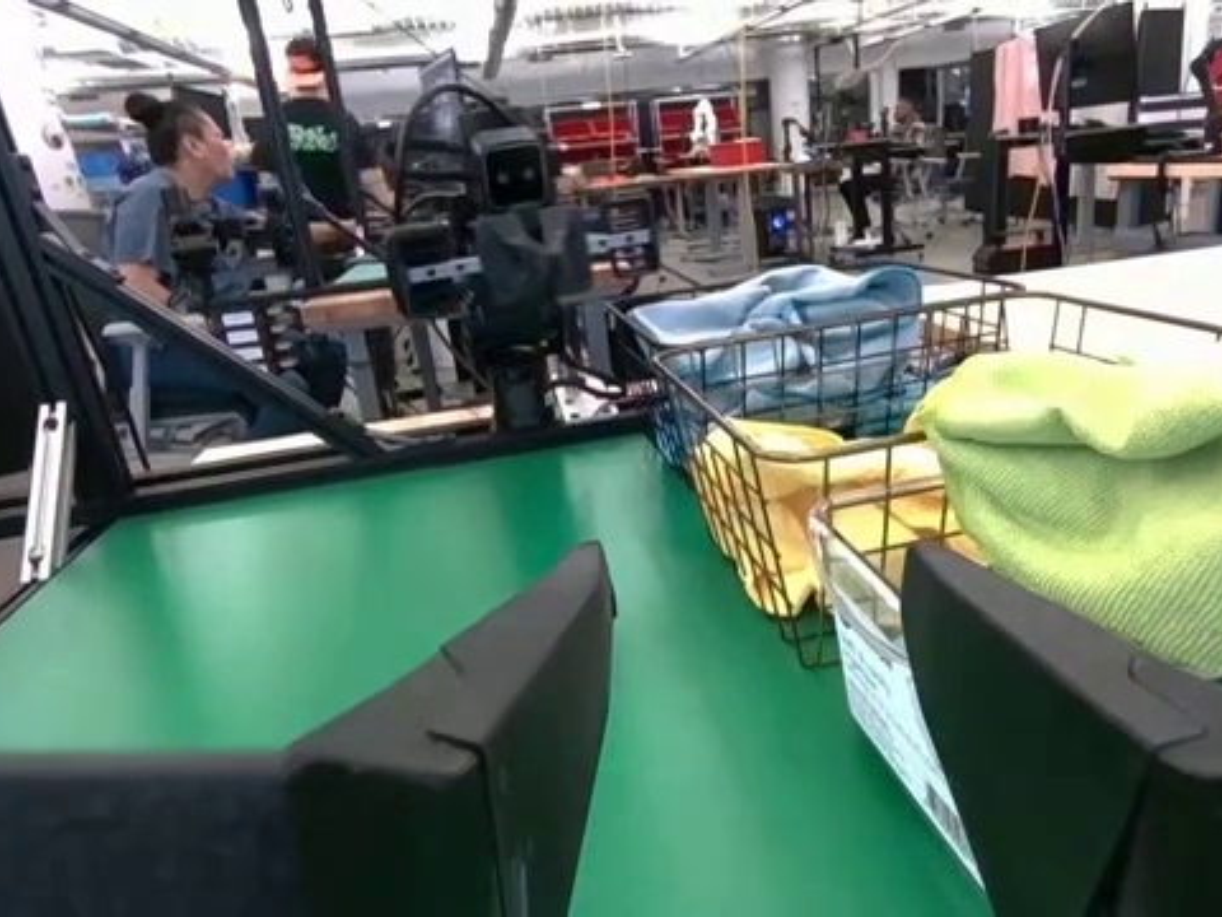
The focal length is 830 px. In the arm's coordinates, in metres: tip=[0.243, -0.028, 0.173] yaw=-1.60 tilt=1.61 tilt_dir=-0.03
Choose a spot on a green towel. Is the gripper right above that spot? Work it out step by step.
Green towel: pixel (1169, 487)
Spot straight below the gripper: below the image
Error right in the image ≈ 0.133 m
Error up in the image ≈ 0.137 m
Image right, in the arm's axes = (cos(yaw), sin(yaw)) = (cos(-1.60), sin(-1.60)) = (-0.029, -1.000)
Image up, in the arm's axes = (-sin(yaw), cos(yaw)) = (1.000, -0.029)
Move = error right × image right + error up × image up = 0.133 × (-0.029, -1.000) + 0.137 × (1.000, -0.029) = (0.133, -0.137) m
Target = tip + move = (0.243, -0.028) + (0.133, -0.137) = (0.376, -0.165) m
Length of the move = √(0.133² + (-0.137)²) = 0.191 m
Lined up (within 0.02 m)? 0.191 ≥ 0.02, so no
